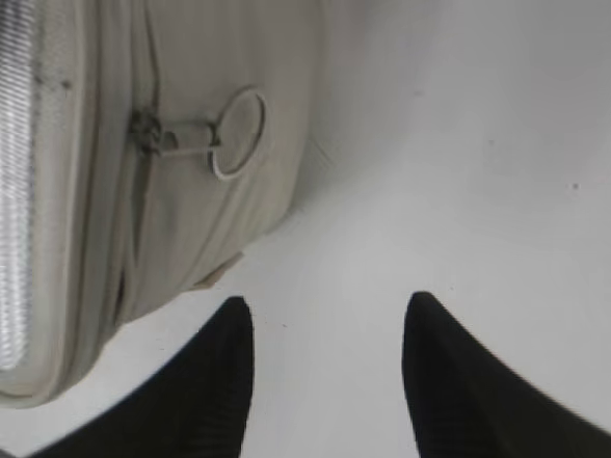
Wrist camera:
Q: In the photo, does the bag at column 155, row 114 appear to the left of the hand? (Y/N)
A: Y
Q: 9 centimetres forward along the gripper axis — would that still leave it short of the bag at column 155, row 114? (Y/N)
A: N
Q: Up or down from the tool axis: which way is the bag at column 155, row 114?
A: up
